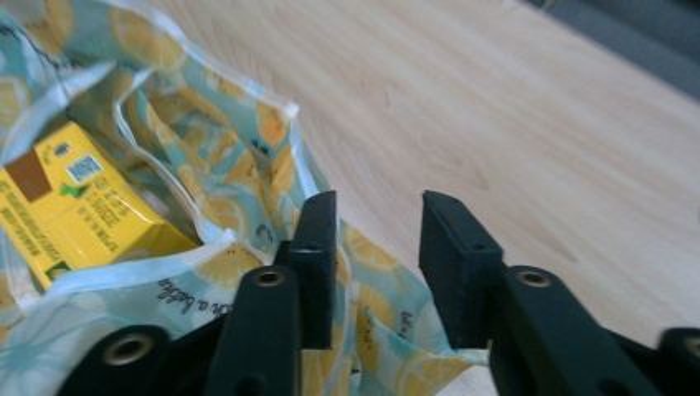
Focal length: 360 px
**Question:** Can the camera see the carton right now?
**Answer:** Yes.

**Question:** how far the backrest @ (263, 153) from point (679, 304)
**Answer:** The camera can't see the backrest from here.

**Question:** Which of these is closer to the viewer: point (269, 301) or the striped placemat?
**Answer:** I don't see any striped placemat in this image.

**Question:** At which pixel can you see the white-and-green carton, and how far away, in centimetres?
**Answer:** I can't tell, because I don't see any white-and-green carton.

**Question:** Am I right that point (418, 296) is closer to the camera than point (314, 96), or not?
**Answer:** Yes.

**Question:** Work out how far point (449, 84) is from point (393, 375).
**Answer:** About 22.4 centimeters.

